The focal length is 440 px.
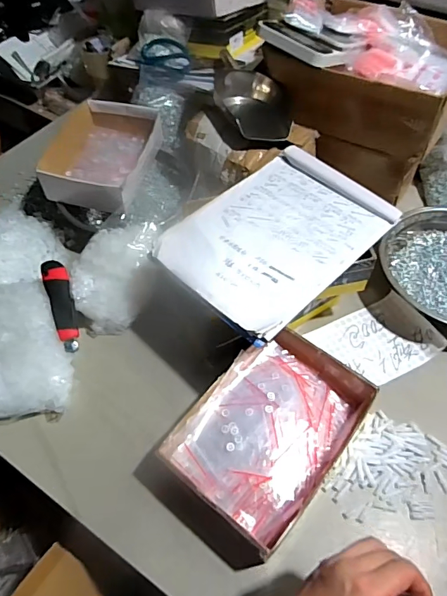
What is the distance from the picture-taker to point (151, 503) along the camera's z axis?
1.821 ft

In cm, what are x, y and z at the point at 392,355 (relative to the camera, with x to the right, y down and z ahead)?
(26.5, 9.0, 68.6)

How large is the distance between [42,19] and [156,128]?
706mm

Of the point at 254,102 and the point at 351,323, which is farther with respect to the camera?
the point at 254,102

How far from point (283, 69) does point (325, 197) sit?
0.272 metres

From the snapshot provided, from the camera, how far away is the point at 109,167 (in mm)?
808

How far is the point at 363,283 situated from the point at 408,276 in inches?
5.69

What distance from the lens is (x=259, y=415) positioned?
1.856ft

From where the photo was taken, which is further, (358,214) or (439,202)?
(439,202)

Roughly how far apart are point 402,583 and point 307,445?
20.0 cm

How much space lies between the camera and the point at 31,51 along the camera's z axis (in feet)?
3.900

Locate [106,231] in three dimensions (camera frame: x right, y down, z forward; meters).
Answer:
(-0.195, -0.110, 0.729)

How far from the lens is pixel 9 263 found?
0.758 metres

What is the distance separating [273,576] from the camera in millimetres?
516

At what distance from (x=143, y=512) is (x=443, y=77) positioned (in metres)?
0.839

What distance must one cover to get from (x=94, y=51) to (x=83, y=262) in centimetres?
62.0

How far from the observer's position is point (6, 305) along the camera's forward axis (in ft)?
2.262

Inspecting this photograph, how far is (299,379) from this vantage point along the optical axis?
0.613m

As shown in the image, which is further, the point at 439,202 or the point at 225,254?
the point at 439,202

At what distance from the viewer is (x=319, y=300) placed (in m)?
0.696

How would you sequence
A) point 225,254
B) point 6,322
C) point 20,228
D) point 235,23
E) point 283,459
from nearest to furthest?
1. point 283,459
2. point 225,254
3. point 6,322
4. point 20,228
5. point 235,23

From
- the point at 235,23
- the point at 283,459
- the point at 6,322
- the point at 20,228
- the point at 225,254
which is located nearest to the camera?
the point at 283,459

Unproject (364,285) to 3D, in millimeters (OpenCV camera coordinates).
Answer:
(208, -18, 647)
